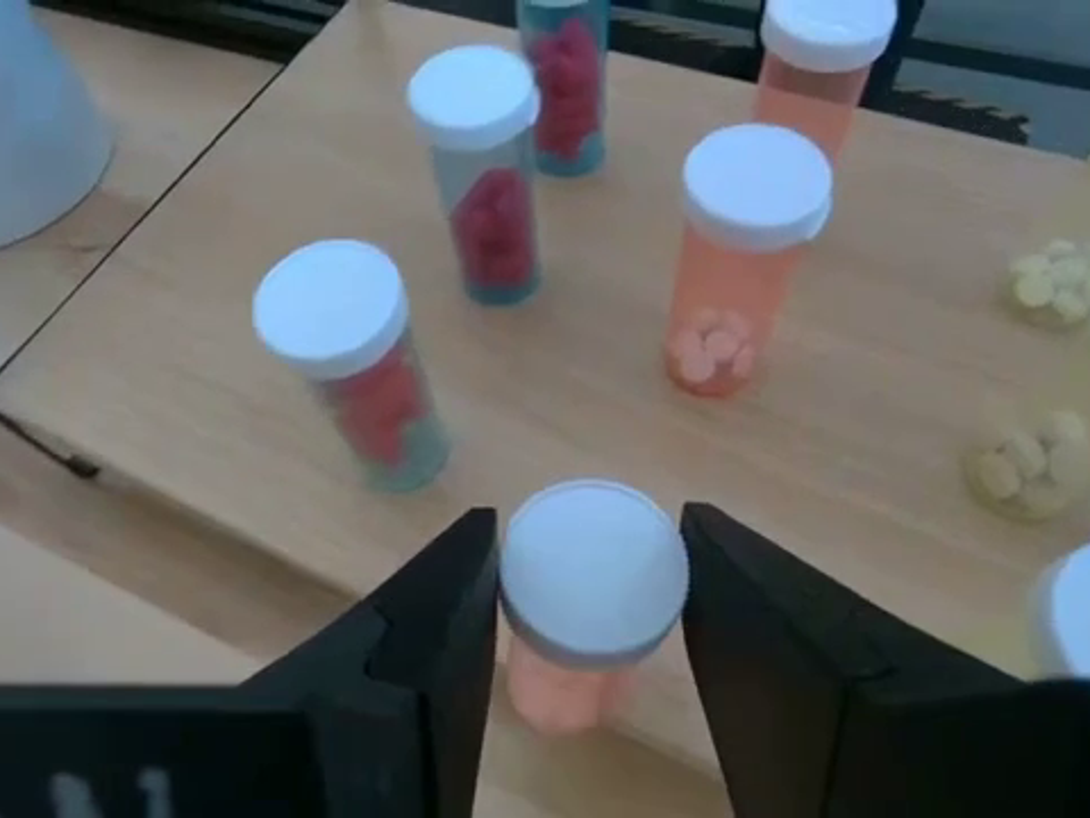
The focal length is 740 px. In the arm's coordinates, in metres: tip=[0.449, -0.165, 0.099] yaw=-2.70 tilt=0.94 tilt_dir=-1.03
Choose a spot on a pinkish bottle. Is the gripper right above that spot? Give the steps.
Pinkish bottle: at (580, 603)
Where the gripper would land: (588, 537)
Offset right in the picture ≈ -0.001 m
Offset up in the picture ≈ -0.016 m
Picture right, in the arm's axes = (cos(yaw), sin(yaw)) = (cos(-2.70), sin(-2.70)) = (-0.904, -0.427)
Picture up, in the arm's axes = (-sin(yaw), cos(yaw)) = (0.427, -0.904)
Move = offset right × picture right + offset up × picture up = -0.001 × (-0.904, -0.427) + (-0.016) × (0.427, -0.904) = (-0.006, 0.015) m
New position = tip + move = (0.449, -0.165) + (-0.006, 0.015) = (0.443, -0.150) m
Distance to move = √((-0.006)² + 0.015²) = 0.016 m
Lined up (within 0.02 m)? 0.016 < 0.02, so yes
